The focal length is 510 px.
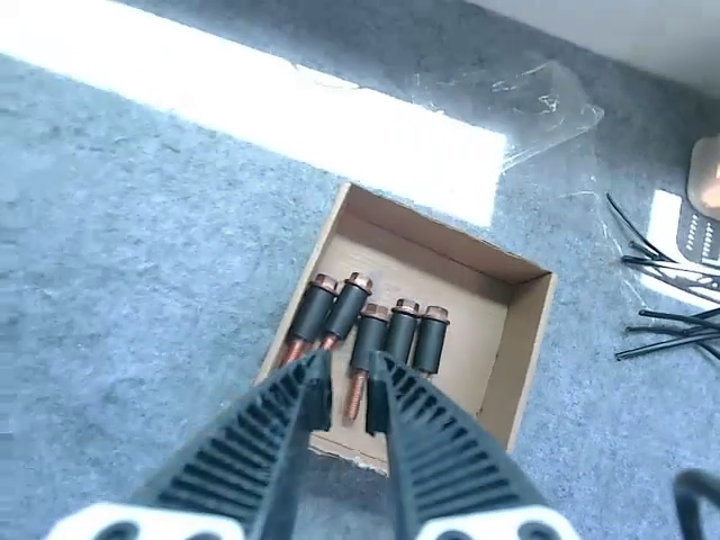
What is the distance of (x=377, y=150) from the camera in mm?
378

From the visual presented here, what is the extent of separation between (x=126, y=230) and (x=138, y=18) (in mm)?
156

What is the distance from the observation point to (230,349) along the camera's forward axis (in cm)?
32.5

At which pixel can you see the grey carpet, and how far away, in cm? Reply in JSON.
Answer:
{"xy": [136, 248], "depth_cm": 32.7}

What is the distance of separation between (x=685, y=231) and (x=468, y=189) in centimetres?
18.9

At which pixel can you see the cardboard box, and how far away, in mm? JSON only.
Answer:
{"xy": [455, 251], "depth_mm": 355}

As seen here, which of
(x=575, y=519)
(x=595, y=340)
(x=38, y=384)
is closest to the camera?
(x=38, y=384)

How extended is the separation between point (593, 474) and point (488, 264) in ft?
0.541

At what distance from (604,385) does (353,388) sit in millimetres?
190

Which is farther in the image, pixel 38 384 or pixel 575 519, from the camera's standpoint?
pixel 575 519

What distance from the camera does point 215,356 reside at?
1.057 ft

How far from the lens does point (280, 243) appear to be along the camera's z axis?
0.347 meters

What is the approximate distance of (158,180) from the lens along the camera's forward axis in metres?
0.339

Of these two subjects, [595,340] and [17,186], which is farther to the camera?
[595,340]

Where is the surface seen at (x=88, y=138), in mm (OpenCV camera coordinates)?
(-187, -87, 335)

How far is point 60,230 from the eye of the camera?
0.319m

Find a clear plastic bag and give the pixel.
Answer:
[528, 96]

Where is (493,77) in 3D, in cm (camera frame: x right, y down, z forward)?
(9.8, -15.7, 41.3)

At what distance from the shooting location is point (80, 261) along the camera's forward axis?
317mm

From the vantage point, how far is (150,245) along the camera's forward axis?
329mm
